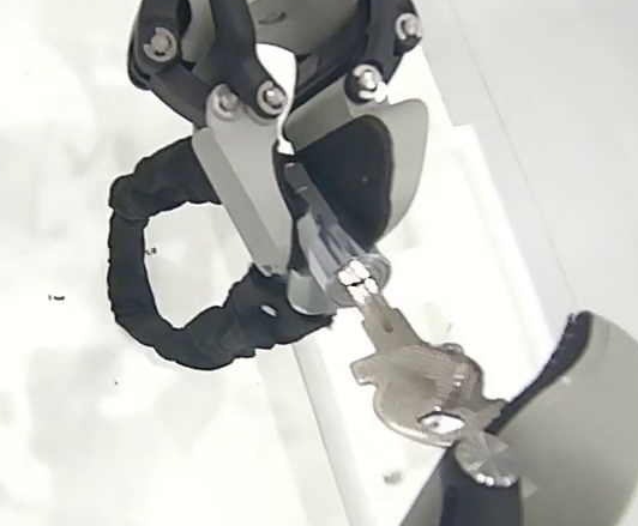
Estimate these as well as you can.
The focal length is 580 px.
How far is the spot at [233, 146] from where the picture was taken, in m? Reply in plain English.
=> The image puts the spot at [233, 146] at a depth of 0.162 m.
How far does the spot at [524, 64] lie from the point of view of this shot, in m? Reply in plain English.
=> In camera coordinates, the spot at [524, 64] has a depth of 1.478 m.
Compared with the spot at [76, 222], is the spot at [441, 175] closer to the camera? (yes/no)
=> No
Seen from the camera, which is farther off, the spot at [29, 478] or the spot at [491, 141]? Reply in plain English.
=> In this photo, of the spot at [29, 478] and the spot at [491, 141], the more distant one is the spot at [491, 141].
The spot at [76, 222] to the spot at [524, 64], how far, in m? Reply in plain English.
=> A straight line from the spot at [76, 222] to the spot at [524, 64] would be 1.319 m long.
